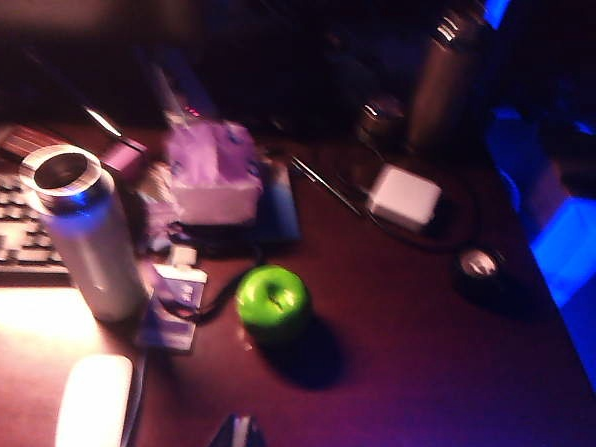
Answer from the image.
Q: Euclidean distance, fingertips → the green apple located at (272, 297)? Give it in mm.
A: roughly 378 millimeters
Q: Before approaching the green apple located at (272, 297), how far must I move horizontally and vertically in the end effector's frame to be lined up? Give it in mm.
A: left: 6 millimeters and down: 201 millimeters
